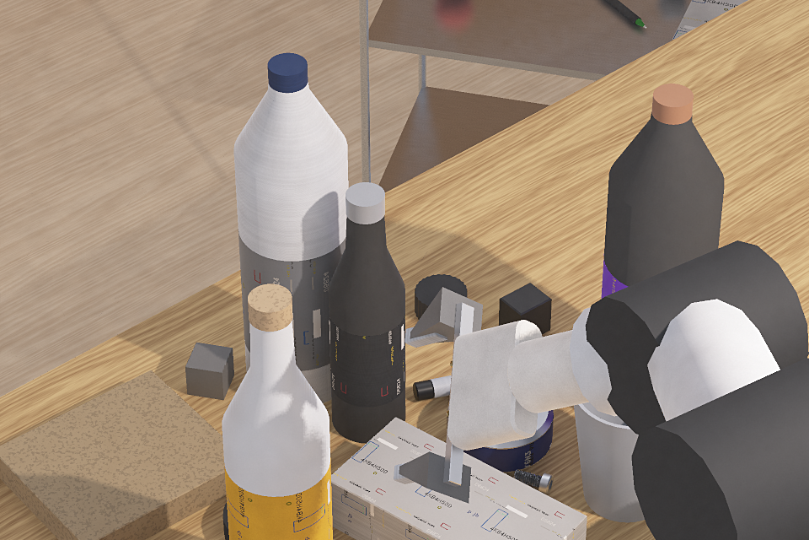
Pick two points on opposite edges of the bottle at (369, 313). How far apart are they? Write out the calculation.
Physical size ≈ 5.9 cm
Edges: (329, 313), (404, 313)
Size in pixels = 404 - 329 = 75 px
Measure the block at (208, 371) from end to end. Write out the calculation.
Physical size ≈ 4.3 cm
Edges: (205, 397), (213, 345)
Size in pixels = sqrt((213 - 205)^2 + (397 - 345)^2) = 53 px
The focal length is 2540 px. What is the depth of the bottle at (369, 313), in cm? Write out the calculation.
Depth = focal length * physical size / size in pixels = 2540 * 5.9 / 75 = 199.8 cm
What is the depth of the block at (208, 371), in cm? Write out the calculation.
Depth = focal length * physical size / size in pixels = 2540 * 4.3 / 53 = 206.1 cm
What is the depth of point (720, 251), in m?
1.524
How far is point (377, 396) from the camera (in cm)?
201.4
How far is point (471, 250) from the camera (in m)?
2.235
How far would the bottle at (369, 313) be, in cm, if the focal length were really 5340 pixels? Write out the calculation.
Depth = focal length * physical size / size in pixels = 5340 * 5.9 / 75 = 420.1 cm
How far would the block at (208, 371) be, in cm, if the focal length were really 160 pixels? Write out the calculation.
Depth = focal length * physical size / size in pixels = 160 * 4.3 / 53 = 13.0 cm
